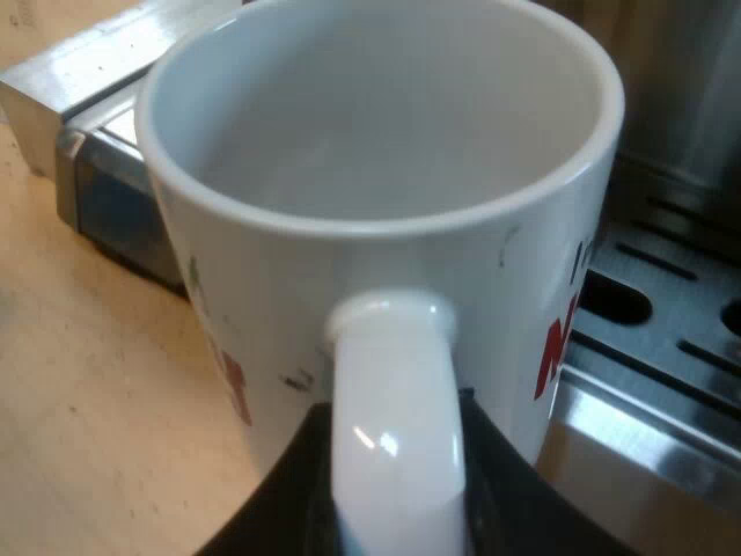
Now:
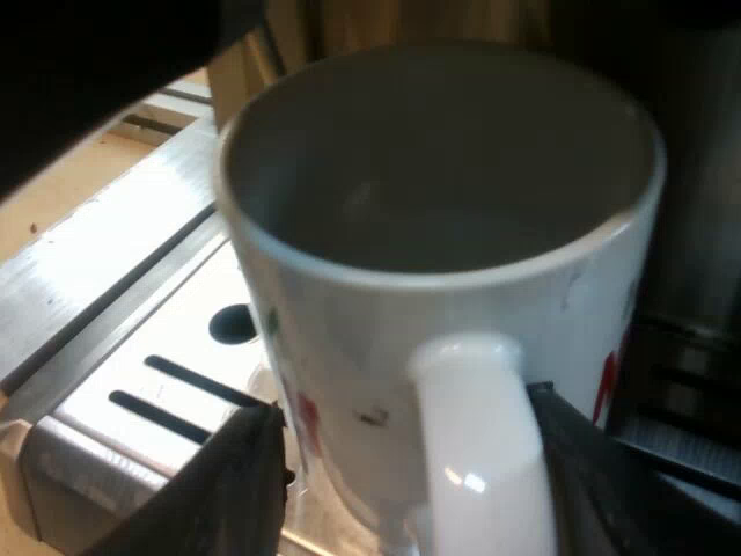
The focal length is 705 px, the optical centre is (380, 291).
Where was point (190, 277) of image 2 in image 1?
hidden
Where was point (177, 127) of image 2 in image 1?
out of view
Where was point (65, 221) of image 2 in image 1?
[113, 19]
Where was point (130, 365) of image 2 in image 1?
hidden
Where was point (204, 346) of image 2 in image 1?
hidden
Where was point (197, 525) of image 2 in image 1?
on the gripper
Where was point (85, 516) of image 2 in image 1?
[119, 201]
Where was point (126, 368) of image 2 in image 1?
hidden
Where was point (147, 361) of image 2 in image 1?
hidden
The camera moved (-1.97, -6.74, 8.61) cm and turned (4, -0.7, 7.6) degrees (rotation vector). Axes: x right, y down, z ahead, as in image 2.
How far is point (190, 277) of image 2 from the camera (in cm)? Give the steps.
Same point in image 1: hidden, so can't triangulate
Estimated depth ≈ 26.4 cm
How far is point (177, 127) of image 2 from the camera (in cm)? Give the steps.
Same point in image 1: out of view, so can't triangulate
Estimated depth ≈ 40.0 cm
